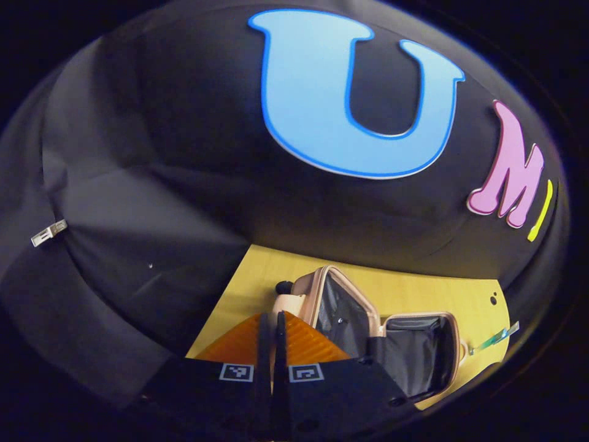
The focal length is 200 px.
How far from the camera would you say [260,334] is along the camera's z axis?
0.099m

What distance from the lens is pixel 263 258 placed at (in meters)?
0.555

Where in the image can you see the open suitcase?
(421, 356)

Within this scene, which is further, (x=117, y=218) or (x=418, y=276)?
(x=418, y=276)

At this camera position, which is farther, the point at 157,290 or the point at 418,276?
the point at 418,276

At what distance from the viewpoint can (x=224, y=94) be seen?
0.668 ft

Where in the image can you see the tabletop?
[470,294]

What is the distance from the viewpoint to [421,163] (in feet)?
0.778

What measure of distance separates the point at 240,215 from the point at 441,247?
19.51 inches

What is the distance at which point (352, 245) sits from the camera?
45.3 cm

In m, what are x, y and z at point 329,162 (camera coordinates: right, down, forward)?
(0.050, -0.092, 0.262)

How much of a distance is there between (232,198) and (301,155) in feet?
0.592

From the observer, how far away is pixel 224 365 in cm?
5.9

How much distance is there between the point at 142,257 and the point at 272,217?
1.202 ft

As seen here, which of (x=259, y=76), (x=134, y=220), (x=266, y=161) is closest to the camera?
(x=259, y=76)

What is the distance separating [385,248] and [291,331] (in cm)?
39.3

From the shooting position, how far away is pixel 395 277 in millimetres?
544

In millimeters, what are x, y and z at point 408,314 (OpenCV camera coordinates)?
(266, 234, 348)

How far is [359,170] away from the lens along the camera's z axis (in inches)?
10.42
